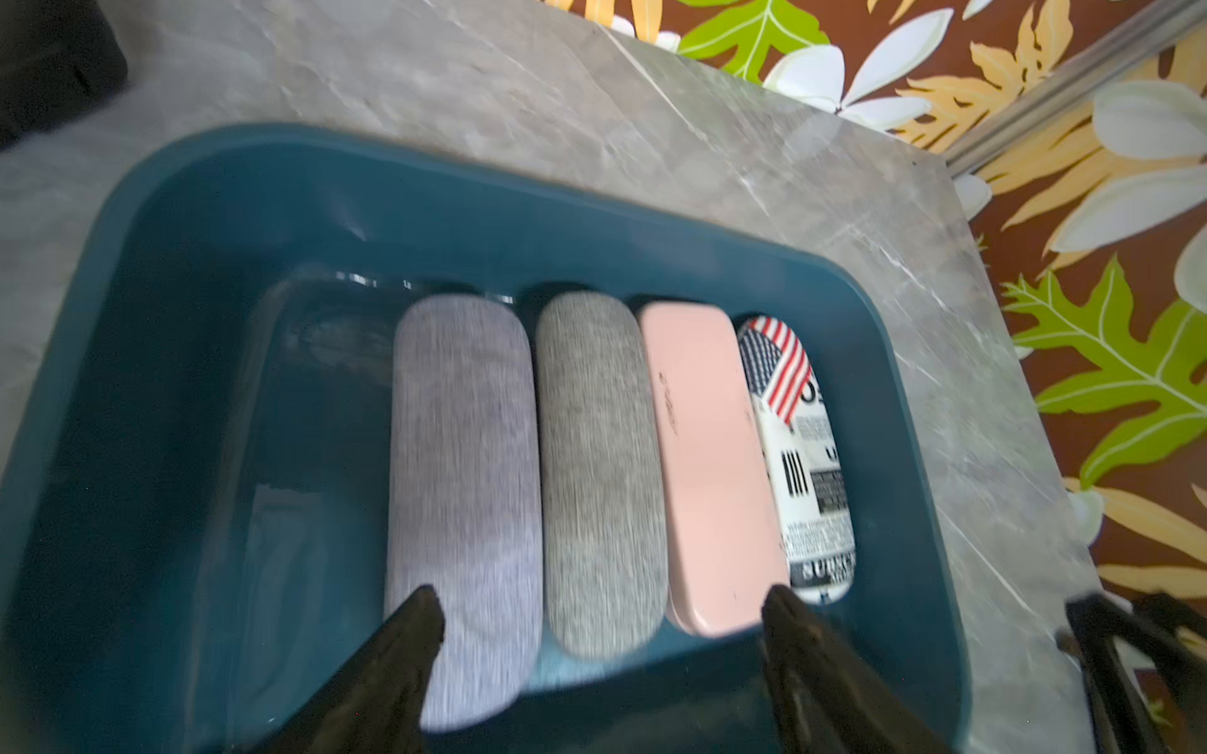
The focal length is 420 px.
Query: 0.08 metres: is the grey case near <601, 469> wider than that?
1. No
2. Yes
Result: 1
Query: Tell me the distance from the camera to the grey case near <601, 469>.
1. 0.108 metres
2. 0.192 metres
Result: 2
